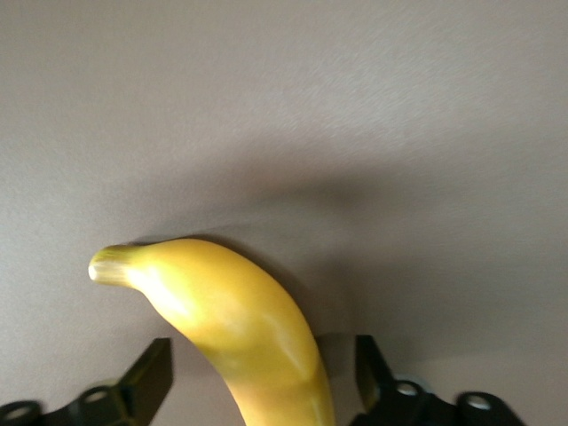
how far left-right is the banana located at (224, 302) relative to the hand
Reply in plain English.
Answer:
Measured left/right from the fingertips, the banana located at (224, 302) sits 0.013 m to the left.
